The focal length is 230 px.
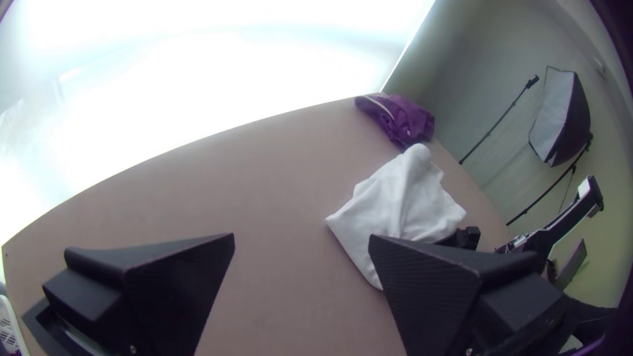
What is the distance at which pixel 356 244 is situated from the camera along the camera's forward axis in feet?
1.107

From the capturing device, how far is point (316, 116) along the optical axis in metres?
0.535

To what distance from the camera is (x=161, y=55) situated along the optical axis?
1.106 ft

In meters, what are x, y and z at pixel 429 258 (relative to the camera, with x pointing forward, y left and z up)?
(0.060, -0.040, -0.024)

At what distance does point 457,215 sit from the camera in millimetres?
387

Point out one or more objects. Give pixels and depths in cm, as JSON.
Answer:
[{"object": "shirt", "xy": [402, 198], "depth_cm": 36.8}]

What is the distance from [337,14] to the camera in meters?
0.534

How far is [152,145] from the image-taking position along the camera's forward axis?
458 millimetres

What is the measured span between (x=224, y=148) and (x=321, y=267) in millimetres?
263

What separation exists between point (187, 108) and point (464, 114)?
1.902 metres

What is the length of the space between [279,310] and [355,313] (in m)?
0.112

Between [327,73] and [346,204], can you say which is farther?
[327,73]

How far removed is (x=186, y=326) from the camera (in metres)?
0.060

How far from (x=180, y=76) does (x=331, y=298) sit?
0.509 metres

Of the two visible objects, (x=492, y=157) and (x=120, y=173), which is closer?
(x=120, y=173)

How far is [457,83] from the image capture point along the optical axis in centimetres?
137.2

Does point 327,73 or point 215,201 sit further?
point 327,73

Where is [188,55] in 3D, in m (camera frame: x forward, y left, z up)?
(0.380, 0.234, 0.267)
